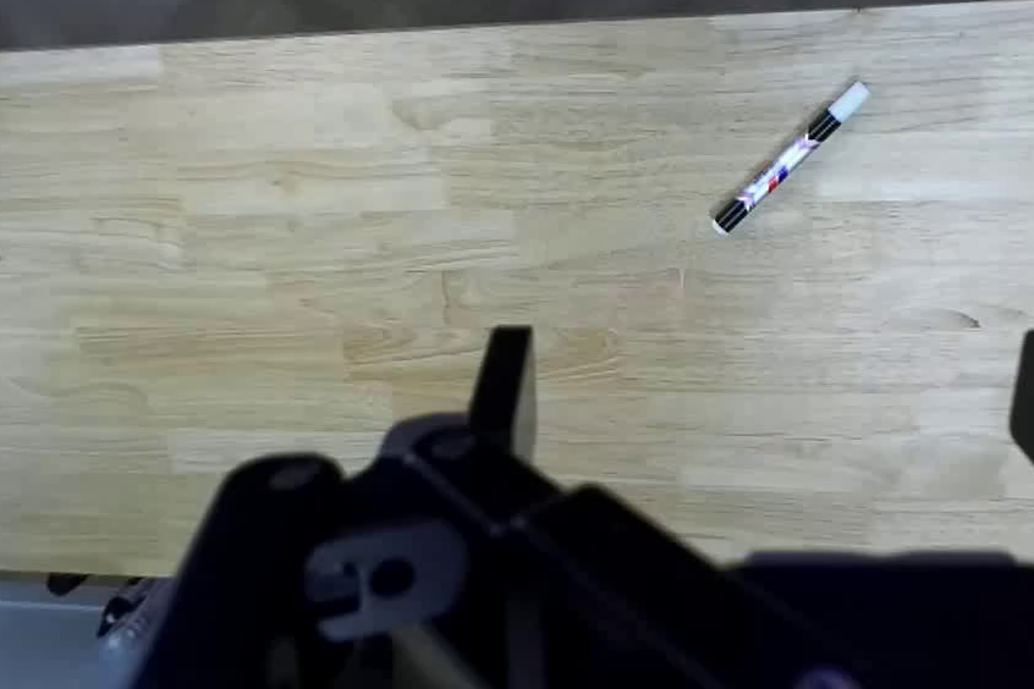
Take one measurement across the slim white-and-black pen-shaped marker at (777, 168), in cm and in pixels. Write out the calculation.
Actual span ~ 14.6 cm
Opposite edges: (715, 229), (864, 86)
Apparent span = sqrt((864 - 715)**2 + (229 - 86)**2) = 207 px
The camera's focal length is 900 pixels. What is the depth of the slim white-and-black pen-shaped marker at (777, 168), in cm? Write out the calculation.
Distance = focal length * actual span / apparent span = 900 * 14.6 / 207 = 63.5 cm
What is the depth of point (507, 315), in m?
0.739
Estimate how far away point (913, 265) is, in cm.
67.4
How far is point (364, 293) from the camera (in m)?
0.750
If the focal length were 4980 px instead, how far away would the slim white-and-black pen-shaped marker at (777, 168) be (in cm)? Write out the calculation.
Distance = focal length * actual span / apparent span = 4980 * 14.6 / 207 = 351.2 cm
